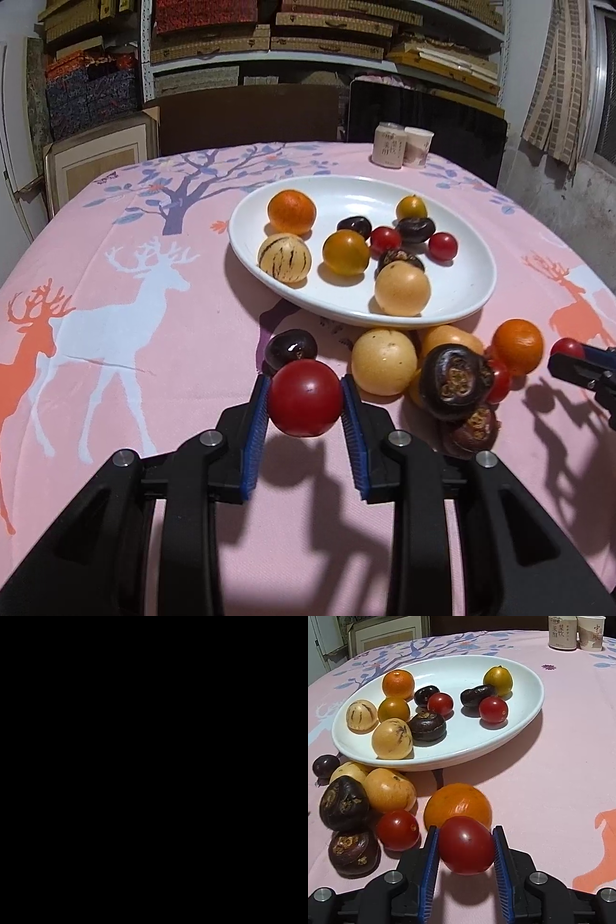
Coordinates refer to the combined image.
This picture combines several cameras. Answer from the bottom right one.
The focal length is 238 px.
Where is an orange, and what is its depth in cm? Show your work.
Position in the image: (458, 805)
Edges: (426, 805), (491, 806)
Apparent size = √((491 - 426)² + (806 - 805)²) = 65 px
True size ≈ 4.1 cm
Depth = focal length × true size / apparent size = 238 × 4.1 / 65 = 15.0 cm
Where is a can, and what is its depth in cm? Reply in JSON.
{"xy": [563, 629], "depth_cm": 41.1}
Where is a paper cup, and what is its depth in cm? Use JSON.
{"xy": [591, 631], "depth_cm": 40.0}
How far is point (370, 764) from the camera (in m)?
0.188
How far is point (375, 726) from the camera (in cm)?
28.1
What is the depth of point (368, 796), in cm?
17.0
